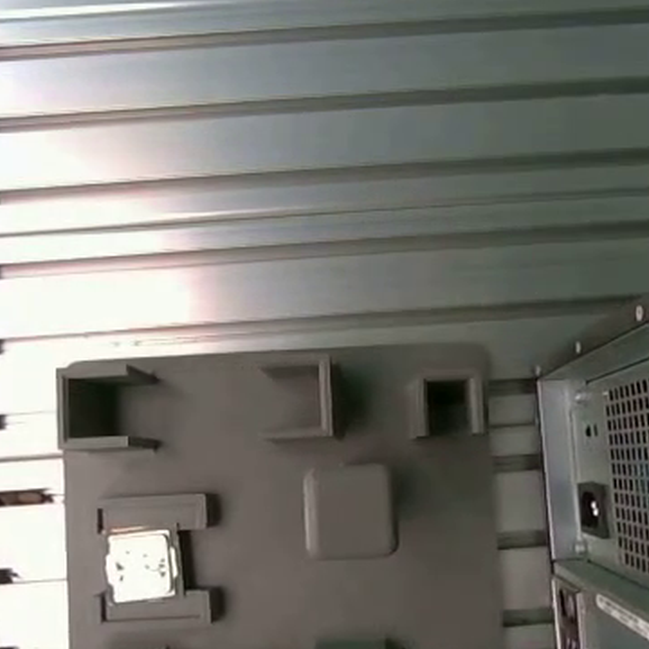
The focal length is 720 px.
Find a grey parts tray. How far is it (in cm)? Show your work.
Location: (282, 525)
Opposite edges: (70, 567), (496, 547)
Size in the image = √((496 - 70)² + (567 - 547)²) = 426 px
Actual size ≈ 21.6 cm
Distance = focal length · actual size / size in the image = 720 · 21.6 / 426 = 36.5 cm
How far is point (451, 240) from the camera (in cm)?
37.9
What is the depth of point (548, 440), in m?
0.363
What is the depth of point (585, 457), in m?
0.343
